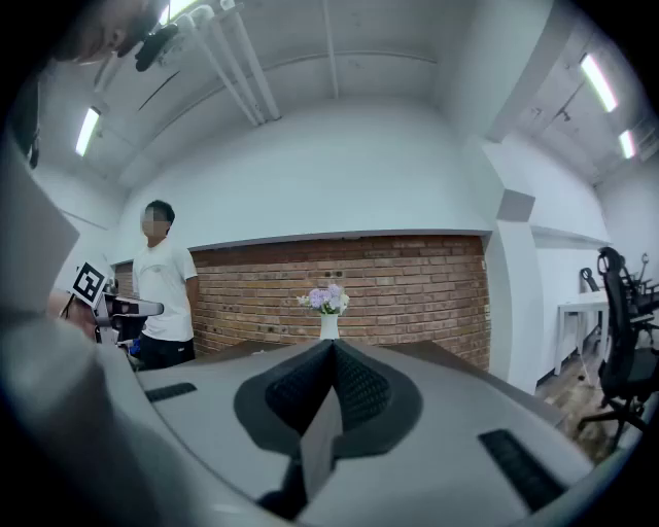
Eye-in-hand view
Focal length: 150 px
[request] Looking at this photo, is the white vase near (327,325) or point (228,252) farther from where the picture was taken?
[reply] Point (228,252)
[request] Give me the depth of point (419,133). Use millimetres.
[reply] About 952 mm
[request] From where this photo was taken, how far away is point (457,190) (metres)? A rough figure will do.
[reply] About 0.83 m
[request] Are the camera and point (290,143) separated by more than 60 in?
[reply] No
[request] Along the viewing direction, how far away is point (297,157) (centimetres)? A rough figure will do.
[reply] About 101 cm
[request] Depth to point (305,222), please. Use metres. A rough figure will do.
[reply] About 0.90 m
